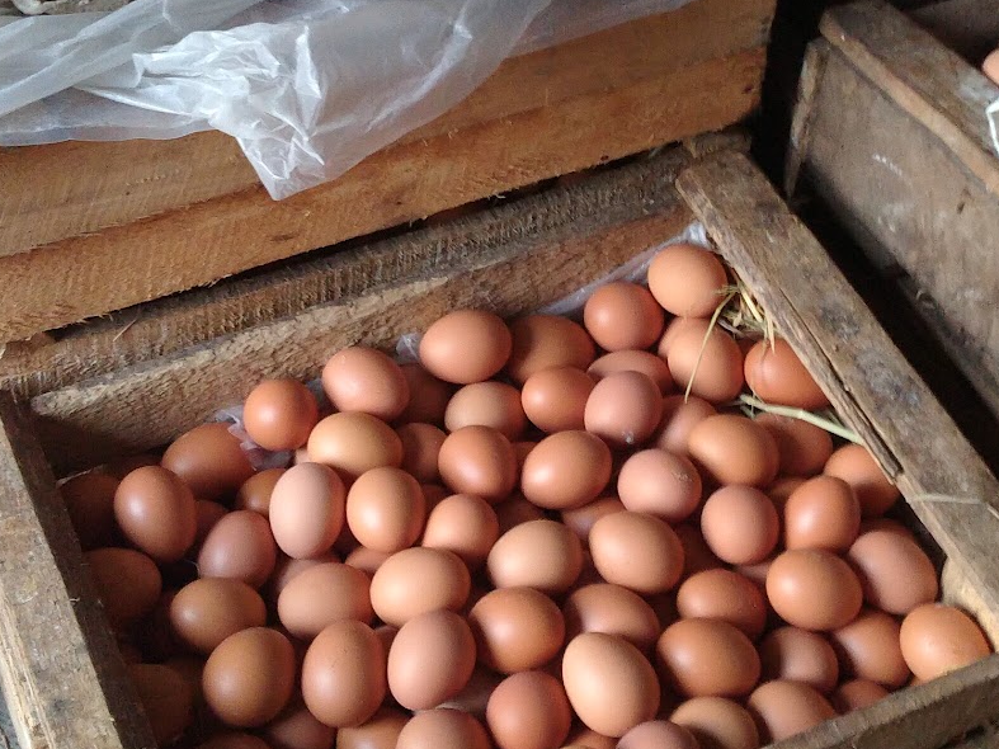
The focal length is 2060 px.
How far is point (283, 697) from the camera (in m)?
1.11
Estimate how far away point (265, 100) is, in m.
1.04
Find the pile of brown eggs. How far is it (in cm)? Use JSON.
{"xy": [503, 594], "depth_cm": 111.5}
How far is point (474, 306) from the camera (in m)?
1.25
